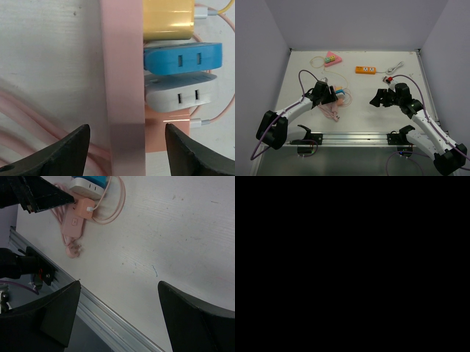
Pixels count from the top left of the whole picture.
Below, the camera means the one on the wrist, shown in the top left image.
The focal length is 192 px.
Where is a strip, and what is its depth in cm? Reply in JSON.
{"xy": [123, 73], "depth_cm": 12.8}
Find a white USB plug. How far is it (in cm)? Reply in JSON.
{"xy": [196, 122], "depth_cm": 17.8}
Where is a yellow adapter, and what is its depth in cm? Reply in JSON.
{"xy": [169, 9], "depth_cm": 13.5}
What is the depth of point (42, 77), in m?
0.15
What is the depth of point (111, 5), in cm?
11.7
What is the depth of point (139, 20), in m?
0.12
